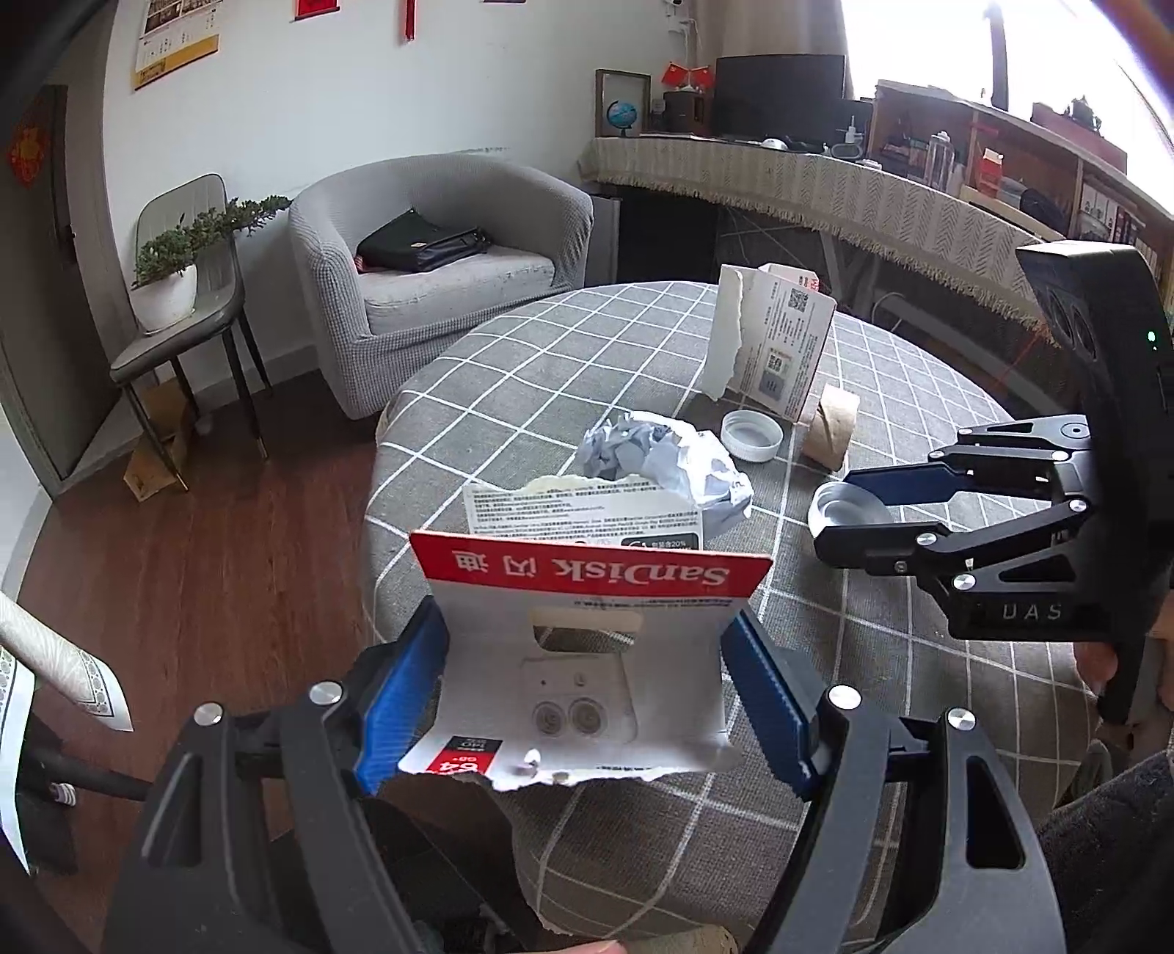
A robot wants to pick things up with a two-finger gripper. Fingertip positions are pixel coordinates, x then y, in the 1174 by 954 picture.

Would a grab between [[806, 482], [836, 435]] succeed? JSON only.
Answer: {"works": false, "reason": "finger_hits_object"}

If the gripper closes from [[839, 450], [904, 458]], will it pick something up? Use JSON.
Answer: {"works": false, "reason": "finger_hits_object"}

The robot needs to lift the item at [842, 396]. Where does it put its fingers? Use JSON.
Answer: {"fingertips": [[770, 446], [868, 434]]}

